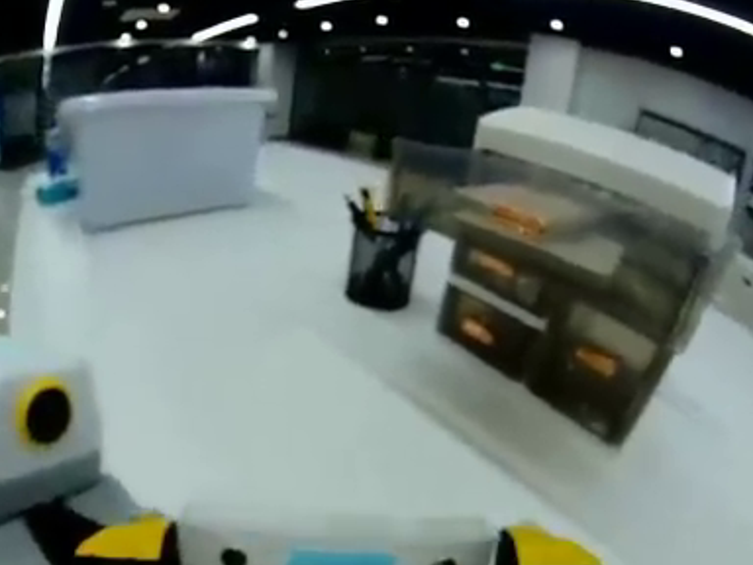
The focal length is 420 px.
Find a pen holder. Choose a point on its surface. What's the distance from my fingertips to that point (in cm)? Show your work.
Where the fingertips would meet: pixel (380, 505), depth ≈ 12.8 cm
Pen holder: pixel (381, 261), depth ≈ 45.2 cm
Forward = object depth − fingertip depth = 45.2 − 12.8 = 32.4 cm
Right of the fingertips ≈ 2.8 cm
Down from the fingertips ≈ -13.7 cm
Total distance = √(forward² + right² + down²) = √(32.4² + 2.8² + (-13.7)²) = 35.3 cm
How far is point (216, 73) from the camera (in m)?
5.624
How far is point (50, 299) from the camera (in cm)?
42.1
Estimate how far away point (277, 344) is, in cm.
39.4
